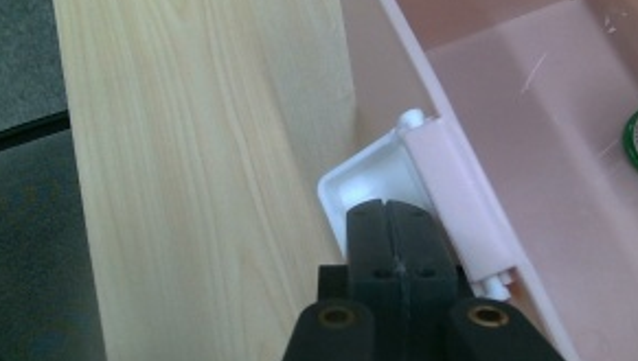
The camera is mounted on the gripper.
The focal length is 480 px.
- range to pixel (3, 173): 337 mm
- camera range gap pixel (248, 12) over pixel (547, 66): 36 mm
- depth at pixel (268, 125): 243 mm
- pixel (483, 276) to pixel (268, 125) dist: 175 mm
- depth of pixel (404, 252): 86 mm
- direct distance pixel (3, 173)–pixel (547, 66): 349 mm
